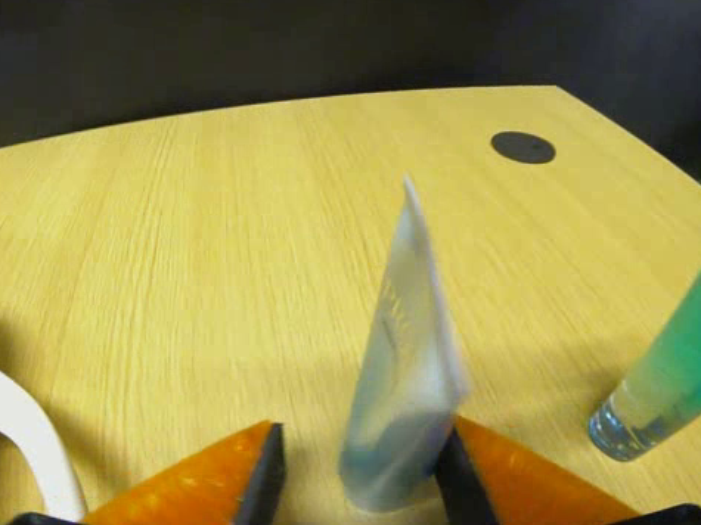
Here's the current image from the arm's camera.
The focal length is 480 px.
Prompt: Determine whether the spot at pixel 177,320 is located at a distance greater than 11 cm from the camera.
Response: Yes

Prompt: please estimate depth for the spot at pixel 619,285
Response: 24.5 cm

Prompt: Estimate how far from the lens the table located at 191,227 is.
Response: 28.1 cm

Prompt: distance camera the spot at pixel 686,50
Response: 42.3 cm

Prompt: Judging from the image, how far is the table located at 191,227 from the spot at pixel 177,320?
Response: 8.2 cm

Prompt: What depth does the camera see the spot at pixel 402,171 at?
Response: 33.0 cm

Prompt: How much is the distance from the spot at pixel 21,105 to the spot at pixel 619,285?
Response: 51.2 cm

